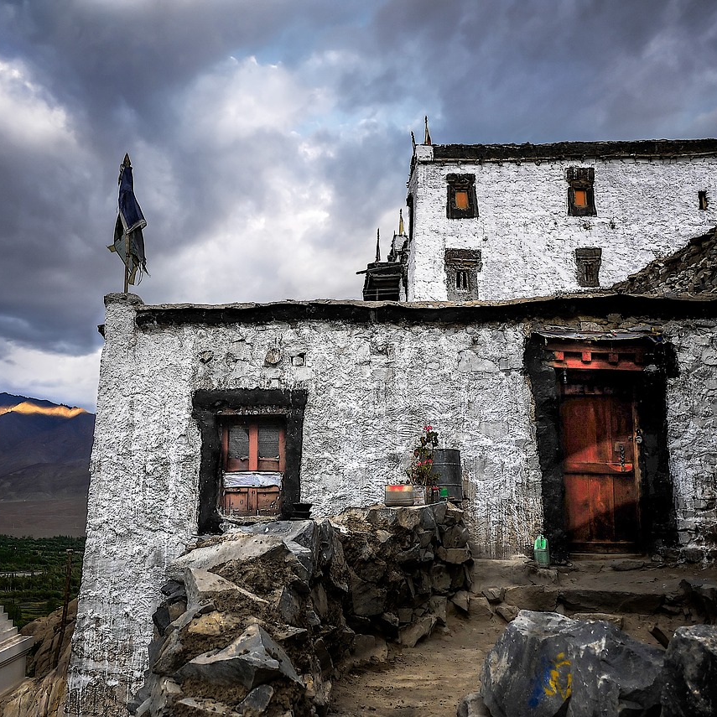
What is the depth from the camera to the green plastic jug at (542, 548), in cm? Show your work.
Edges: (540, 533), (542, 567)
True size parallel to the image plane ≈ 39.2 cm
Size in the image = √((542 − 540)² + (567 − 533)²) = 34 px
Focal length ≈ 640 px
Distance from the camera = focal length × true size / size in the image = 640 × 39.2 / 34 = 737.9 cm
